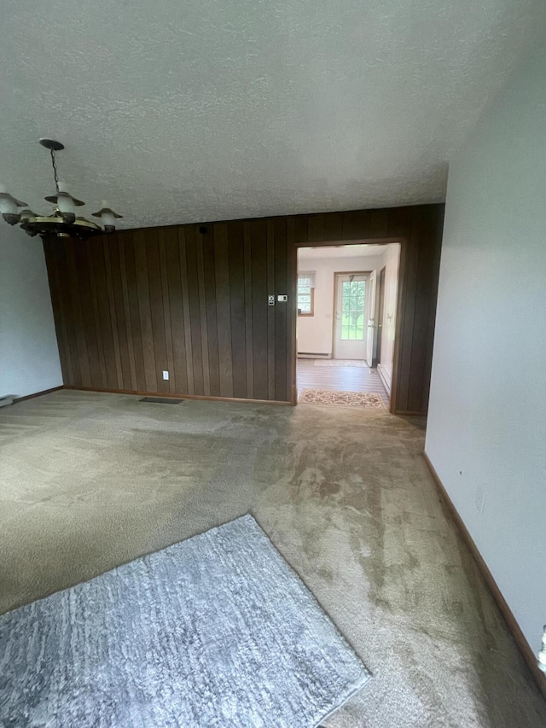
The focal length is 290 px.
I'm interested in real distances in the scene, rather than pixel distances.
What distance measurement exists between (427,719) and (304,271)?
6.86 m

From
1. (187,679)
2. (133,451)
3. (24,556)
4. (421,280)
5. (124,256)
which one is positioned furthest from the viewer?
(124,256)

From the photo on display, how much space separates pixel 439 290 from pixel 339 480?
1654 millimetres

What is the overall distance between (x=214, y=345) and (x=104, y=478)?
85.3 inches

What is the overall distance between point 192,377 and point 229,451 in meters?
1.84

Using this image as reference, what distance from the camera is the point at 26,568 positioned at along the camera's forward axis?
1.47m

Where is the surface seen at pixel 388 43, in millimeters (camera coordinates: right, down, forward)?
(480, -1329, 1193)

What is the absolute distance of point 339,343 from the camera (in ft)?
23.1

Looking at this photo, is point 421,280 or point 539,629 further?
point 421,280

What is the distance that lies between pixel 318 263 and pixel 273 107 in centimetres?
537

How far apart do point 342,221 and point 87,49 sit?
2662 mm

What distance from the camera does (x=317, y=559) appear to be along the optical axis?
1.50m

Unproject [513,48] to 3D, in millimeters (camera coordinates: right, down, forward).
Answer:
(995, -1308, 1190)

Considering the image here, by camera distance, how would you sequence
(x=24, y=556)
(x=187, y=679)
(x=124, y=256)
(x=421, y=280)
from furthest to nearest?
1. (x=124, y=256)
2. (x=421, y=280)
3. (x=24, y=556)
4. (x=187, y=679)

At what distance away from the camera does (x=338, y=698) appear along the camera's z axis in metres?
0.95

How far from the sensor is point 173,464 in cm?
245

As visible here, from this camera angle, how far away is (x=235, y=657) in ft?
3.49

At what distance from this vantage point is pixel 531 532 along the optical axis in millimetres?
1091

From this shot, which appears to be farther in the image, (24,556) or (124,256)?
(124,256)

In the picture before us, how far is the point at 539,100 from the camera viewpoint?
112 centimetres

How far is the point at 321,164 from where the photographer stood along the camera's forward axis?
2.20 meters

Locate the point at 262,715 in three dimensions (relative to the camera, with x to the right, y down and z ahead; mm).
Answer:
(-34, 1111, 908)

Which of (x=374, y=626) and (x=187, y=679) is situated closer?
(x=187, y=679)
